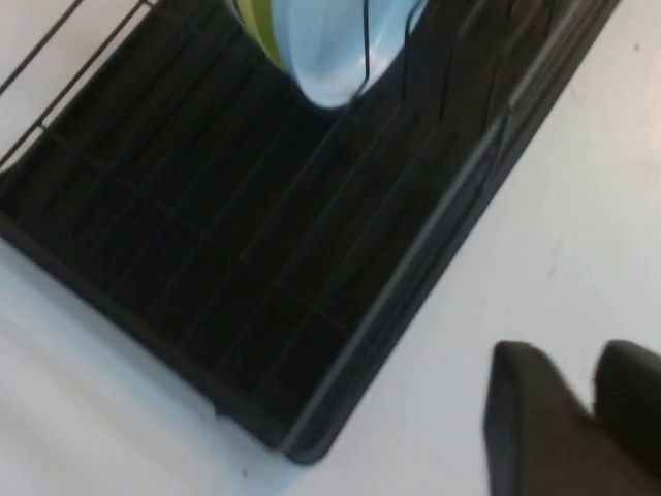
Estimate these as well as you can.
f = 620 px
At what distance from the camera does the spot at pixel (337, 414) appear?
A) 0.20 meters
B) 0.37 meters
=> B)
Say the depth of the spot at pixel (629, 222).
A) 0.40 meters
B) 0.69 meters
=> A)
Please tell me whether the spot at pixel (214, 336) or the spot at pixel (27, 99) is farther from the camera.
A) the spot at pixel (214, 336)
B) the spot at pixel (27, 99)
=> B)
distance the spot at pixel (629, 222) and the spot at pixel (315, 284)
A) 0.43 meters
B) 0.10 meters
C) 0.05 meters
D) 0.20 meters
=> D)
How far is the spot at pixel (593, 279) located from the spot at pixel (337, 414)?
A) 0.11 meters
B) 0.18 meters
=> B)
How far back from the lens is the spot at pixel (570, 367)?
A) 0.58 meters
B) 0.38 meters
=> B)
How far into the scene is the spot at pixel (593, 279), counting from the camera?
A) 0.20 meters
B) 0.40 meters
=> B)
